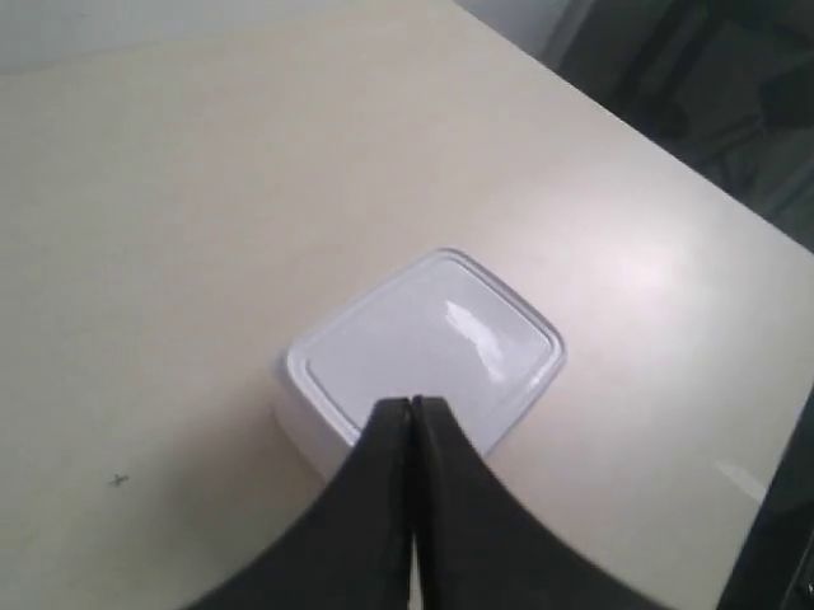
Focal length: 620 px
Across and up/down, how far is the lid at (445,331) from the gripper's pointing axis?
2.6 cm to the right; 11.1 cm down
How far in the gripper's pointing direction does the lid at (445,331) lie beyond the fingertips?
about 28.2 cm
